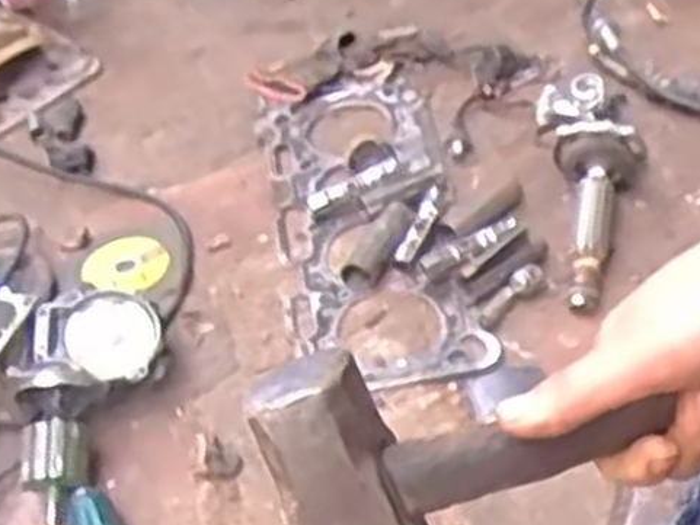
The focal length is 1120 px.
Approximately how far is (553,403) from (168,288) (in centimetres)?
48.0

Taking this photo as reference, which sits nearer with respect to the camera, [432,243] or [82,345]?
[82,345]

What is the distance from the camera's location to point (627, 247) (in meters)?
0.837

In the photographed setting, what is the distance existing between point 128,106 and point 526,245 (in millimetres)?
373

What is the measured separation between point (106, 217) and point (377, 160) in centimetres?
21.3

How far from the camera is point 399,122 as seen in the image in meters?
0.942

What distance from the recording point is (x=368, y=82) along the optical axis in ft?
3.188

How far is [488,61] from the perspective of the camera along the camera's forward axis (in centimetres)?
99.1

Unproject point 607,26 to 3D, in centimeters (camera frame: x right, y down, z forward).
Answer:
(23.5, -21.5, 99.3)

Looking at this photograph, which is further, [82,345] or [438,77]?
[438,77]

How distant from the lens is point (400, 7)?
3.523 ft

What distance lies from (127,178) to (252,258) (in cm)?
13.8

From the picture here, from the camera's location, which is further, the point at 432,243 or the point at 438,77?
the point at 438,77

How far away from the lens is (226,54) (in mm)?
1016

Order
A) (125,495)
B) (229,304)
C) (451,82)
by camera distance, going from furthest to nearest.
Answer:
(451,82) → (229,304) → (125,495)

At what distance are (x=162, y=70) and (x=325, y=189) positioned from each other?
23.6cm

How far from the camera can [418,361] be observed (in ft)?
2.494

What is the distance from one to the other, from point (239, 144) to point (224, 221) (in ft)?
0.302

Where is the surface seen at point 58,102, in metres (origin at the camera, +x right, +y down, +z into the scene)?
(-0.245, -0.136, 0.961)

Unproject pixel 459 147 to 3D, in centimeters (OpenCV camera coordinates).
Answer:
(9.0, -9.5, 90.7)

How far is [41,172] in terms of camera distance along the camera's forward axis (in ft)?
2.943

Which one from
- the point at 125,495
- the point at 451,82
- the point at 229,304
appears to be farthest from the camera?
the point at 451,82

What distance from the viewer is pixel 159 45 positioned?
1.022 m
